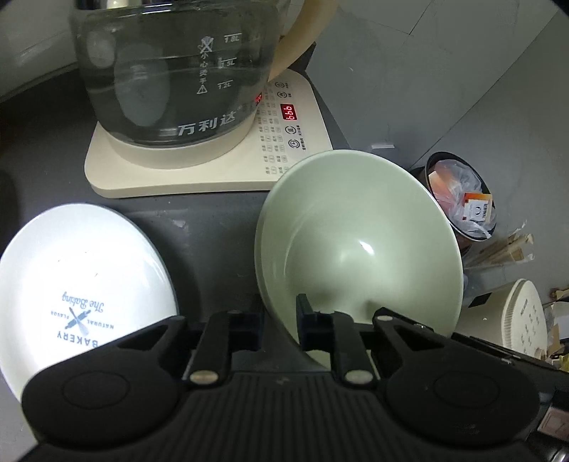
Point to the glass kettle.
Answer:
(178,71)

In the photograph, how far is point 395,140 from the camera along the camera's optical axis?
2.083 ft

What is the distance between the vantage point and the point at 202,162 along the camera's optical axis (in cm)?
19.7

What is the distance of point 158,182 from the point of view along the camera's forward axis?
0.18 metres

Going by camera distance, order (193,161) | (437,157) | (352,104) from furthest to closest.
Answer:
(437,157)
(352,104)
(193,161)

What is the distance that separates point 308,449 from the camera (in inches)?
1.46

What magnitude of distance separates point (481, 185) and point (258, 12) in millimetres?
633

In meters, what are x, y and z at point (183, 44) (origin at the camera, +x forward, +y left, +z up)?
(0.099, 0.049, 0.095)

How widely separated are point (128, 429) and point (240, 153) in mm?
206

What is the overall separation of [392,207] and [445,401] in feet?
0.57

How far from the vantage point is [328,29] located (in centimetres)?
27.9

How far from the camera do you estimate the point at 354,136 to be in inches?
22.56

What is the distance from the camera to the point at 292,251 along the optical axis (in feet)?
0.65

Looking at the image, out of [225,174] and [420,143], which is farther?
[420,143]

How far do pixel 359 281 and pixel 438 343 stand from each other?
0.478 feet

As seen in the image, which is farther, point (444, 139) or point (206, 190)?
point (444, 139)

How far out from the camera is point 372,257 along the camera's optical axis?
0.22 metres

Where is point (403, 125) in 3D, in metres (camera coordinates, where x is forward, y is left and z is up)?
(0.572, -0.301, 0.276)
